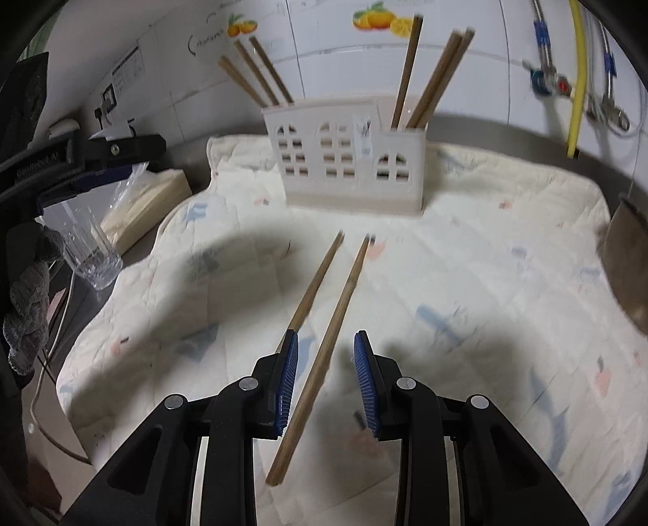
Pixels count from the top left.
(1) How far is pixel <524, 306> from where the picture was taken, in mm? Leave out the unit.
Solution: 168
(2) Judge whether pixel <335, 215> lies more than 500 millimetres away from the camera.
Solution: No.
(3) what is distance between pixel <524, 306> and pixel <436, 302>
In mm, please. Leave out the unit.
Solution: 89
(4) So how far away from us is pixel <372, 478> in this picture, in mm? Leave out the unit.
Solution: 106
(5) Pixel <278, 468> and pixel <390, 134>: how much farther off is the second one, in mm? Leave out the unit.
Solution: 106
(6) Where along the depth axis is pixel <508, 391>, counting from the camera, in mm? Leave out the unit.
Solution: 123
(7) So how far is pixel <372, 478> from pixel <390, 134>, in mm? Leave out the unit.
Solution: 290
